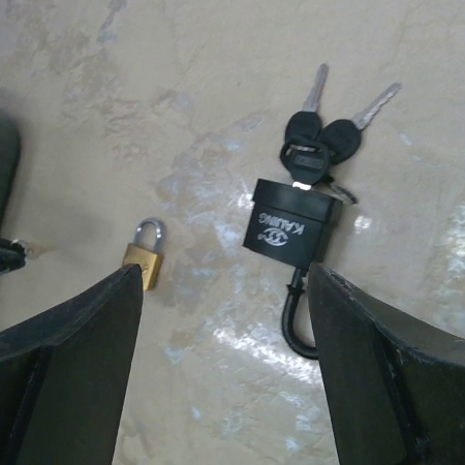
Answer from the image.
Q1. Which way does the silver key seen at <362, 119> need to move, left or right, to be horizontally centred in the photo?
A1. left

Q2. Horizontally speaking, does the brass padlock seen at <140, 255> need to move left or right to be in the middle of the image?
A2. right

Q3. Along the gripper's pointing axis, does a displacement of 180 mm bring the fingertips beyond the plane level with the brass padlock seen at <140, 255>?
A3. yes

